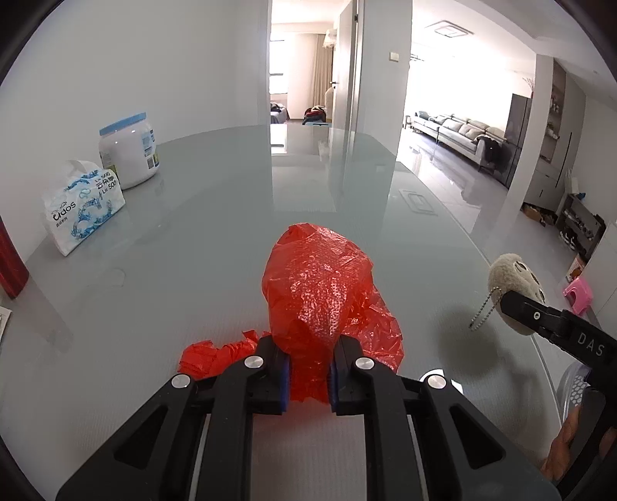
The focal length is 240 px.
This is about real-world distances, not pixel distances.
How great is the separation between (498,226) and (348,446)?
2636mm

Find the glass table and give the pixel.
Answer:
(216, 200)

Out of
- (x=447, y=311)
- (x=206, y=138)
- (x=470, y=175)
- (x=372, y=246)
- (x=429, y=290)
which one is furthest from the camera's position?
(x=470, y=175)

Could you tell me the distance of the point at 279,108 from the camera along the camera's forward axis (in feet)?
11.877

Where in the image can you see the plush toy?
[515,285]

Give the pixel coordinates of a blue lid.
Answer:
[123, 123]

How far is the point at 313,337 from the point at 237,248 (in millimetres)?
197

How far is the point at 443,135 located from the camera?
4.118 m

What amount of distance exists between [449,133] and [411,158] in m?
2.006

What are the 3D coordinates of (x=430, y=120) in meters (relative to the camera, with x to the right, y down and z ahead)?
(3.257, -3.664, 4.916)

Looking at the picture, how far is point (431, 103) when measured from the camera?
15.520 ft

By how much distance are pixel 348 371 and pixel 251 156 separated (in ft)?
1.789

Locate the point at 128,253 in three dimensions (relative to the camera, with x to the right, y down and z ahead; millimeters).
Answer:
(-236, -7, 245)

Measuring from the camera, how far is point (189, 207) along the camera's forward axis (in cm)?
32.7

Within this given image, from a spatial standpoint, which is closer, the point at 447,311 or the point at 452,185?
the point at 447,311

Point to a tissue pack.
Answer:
(83,204)

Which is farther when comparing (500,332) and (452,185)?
(452,185)

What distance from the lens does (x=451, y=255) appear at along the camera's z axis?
0.265m

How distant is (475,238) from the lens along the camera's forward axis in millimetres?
1635

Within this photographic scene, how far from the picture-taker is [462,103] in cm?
374.7

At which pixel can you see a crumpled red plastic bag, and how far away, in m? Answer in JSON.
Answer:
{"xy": [320, 285], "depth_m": 0.090}

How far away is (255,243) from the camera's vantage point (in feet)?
0.870
